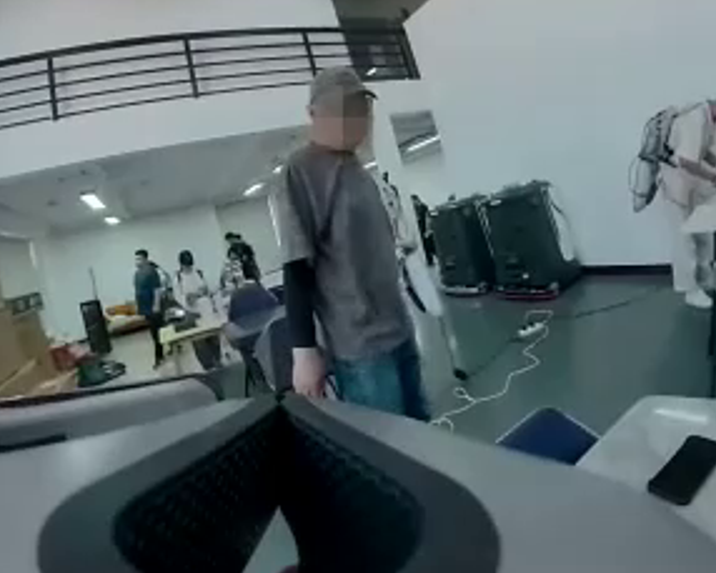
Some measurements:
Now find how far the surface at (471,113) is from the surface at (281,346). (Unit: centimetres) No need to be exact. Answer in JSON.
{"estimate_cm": 353}
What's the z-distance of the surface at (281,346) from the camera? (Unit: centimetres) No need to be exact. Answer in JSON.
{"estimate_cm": 191}
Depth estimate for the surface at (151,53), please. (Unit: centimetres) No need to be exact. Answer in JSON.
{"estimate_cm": 299}
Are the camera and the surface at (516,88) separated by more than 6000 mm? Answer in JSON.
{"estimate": false}
